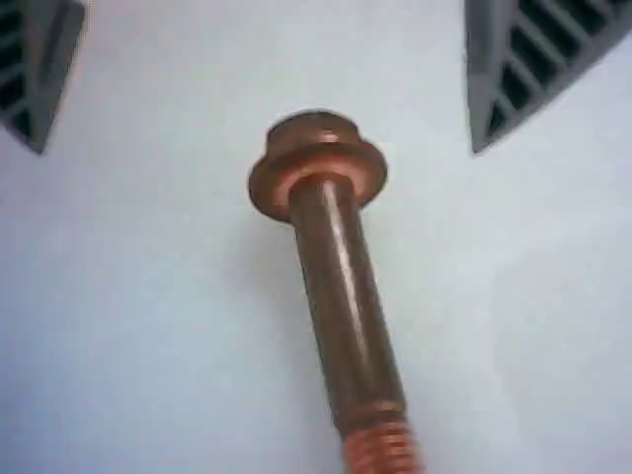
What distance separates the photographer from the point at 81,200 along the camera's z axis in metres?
0.180

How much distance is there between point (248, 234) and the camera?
0.175m

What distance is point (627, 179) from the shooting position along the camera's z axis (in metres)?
0.140

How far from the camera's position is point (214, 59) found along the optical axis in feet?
0.479

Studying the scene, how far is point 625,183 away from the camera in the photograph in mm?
141
